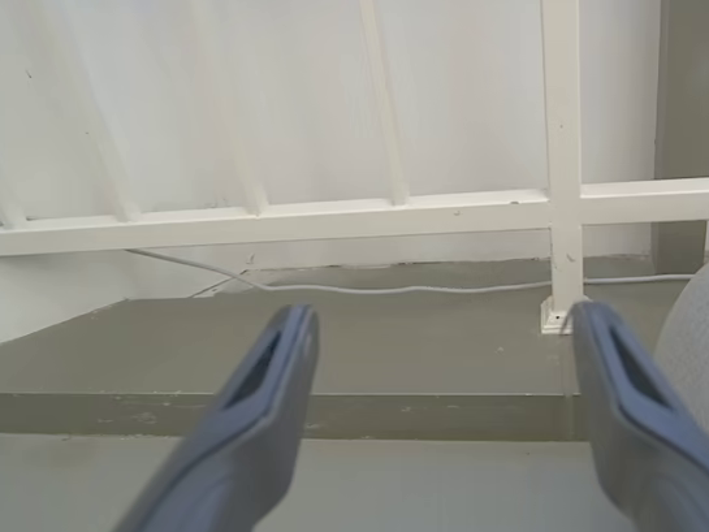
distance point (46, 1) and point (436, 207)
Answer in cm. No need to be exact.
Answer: 54 centimeters
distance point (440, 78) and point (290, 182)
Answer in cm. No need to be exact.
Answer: 31 centimeters
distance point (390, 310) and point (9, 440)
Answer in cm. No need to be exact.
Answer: 58 centimeters
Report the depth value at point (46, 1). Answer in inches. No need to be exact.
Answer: 32 inches
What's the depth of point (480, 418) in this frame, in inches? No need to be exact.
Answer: 29 inches
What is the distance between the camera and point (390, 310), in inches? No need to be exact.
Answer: 36 inches
